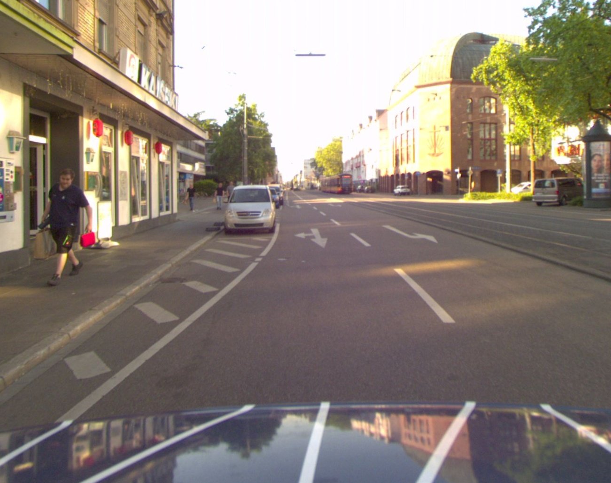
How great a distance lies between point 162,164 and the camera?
18.1 m

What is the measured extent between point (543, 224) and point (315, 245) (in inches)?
368

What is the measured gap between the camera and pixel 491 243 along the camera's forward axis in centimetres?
1070

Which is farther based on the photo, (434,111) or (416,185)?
(416,185)

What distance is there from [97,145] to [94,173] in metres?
0.73

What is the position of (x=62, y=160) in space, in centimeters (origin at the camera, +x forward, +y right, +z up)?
(1000, -554, 188)

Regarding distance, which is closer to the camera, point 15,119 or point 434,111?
point 15,119

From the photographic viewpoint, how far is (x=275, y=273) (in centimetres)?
841

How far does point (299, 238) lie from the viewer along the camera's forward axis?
13.5 meters

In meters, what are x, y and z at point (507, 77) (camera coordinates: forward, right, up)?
(35.70, 18.02, 14.51)

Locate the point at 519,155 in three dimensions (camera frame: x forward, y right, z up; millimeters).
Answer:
(59837, 31375, 12427)

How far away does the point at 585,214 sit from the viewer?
22.5m

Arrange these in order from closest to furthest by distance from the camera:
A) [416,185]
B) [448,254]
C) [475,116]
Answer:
[448,254], [475,116], [416,185]

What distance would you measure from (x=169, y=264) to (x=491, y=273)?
6427 millimetres

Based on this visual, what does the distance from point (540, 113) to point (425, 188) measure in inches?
1032

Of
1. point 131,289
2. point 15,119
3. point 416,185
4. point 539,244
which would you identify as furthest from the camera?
point 416,185

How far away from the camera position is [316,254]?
1043 centimetres

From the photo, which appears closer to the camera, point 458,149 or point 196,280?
point 196,280

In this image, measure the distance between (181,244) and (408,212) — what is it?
1366 centimetres

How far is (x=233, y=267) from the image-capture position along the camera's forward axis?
9.14 m

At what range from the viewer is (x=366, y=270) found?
27.2 ft

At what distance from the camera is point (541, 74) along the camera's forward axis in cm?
2948

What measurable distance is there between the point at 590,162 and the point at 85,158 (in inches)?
1058
